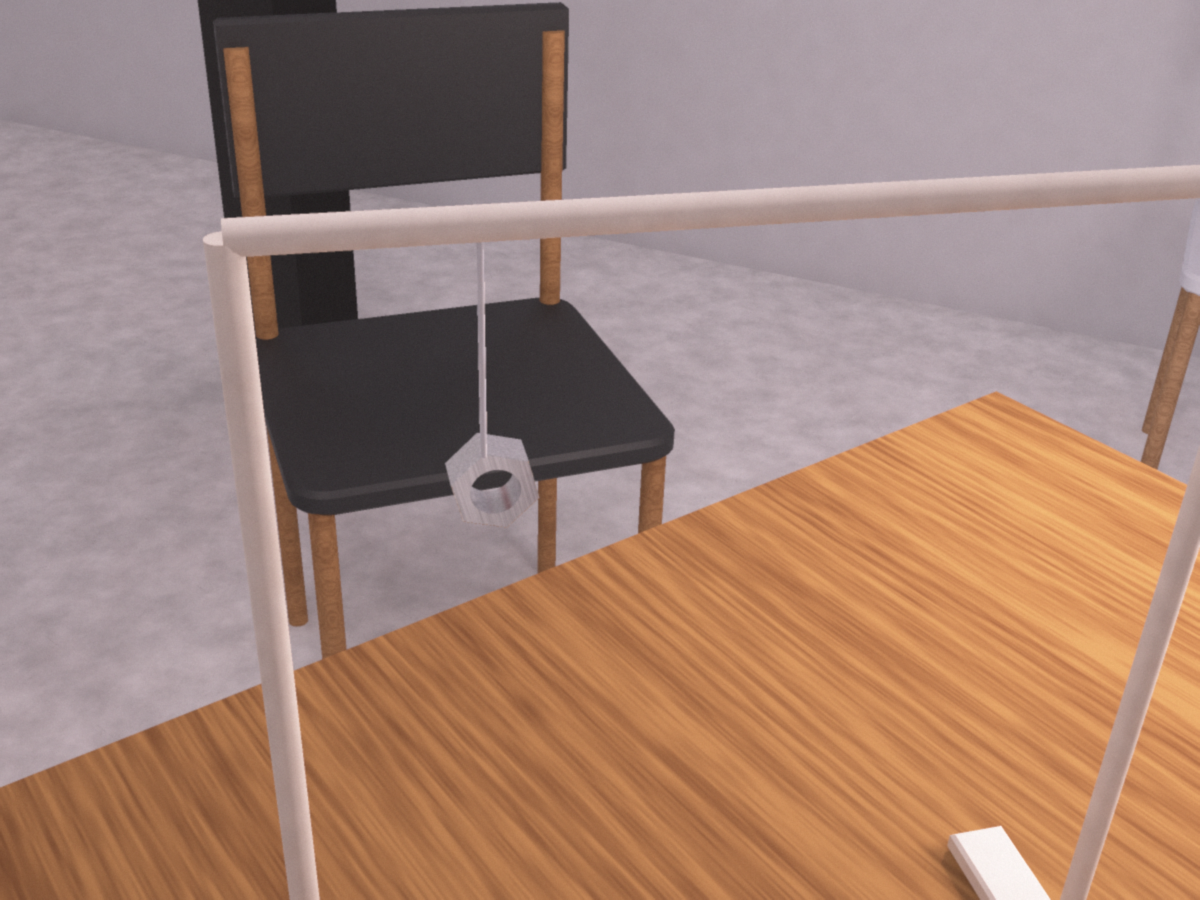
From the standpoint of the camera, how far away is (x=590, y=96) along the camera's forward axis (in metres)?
3.068

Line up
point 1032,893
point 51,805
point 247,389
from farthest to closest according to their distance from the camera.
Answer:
point 51,805
point 1032,893
point 247,389

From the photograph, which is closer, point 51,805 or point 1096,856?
point 1096,856

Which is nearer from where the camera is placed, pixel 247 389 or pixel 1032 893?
pixel 247 389

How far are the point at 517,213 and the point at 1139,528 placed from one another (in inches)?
29.41

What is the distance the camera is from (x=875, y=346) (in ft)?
9.014

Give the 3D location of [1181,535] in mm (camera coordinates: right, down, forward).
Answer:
(222, 33, 497)

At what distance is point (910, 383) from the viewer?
260.5 cm

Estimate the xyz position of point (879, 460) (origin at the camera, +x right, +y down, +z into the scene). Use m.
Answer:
(0.224, 0.008, 1.040)

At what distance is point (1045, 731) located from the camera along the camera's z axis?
773 mm

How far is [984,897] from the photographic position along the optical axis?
2.155 feet

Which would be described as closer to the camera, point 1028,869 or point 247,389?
point 247,389

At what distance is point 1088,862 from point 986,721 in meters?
0.196

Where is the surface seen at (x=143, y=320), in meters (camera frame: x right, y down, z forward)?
(-0.964, -0.274, 2.746)

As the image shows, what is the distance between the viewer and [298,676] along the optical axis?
0.795 metres

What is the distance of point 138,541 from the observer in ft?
6.733

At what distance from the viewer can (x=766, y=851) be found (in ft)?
2.254

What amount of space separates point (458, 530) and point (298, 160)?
2.414 ft

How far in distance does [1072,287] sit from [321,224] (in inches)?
105.92

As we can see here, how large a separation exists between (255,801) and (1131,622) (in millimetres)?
570

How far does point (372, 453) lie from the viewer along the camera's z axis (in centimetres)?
141.4

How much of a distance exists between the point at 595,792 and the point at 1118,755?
28.5 centimetres

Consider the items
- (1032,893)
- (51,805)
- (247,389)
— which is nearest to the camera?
(247,389)
